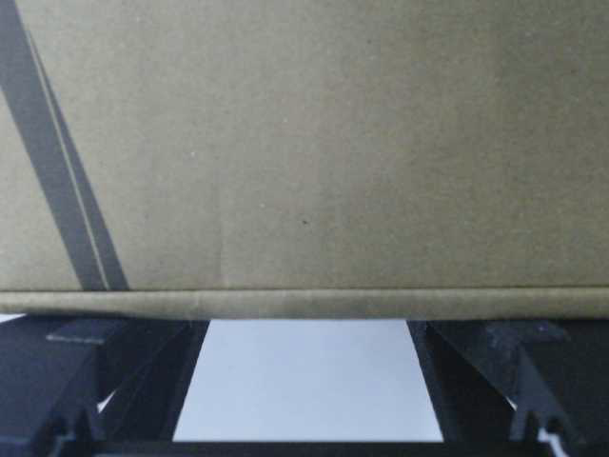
Question: Can you tell how much farther the camera is from the spot at pixel (x=332, y=389) than from the spot at pixel (x=483, y=154), in centimetres? A rough figure will do.
Answer: 18 cm

Question: Can you tell how much farther the camera is from the spot at pixel (x=295, y=354) than from the spot at pixel (x=502, y=132), in centimetres? A rough figure will do.
Answer: 18 cm

Question: 4.3 cm — is the spot at pixel (x=382, y=94) closer than that to the camera? Reply YES or NO.
Answer: NO

Question: The spot at pixel (x=356, y=245): more than 4 cm from the lens or not? Reply YES or NO.
Answer: YES

Question: Work out how far the spot at pixel (x=540, y=330) is from the camera's viewpoint. In centimetres, please. A rough figure will do.
Answer: 9 cm

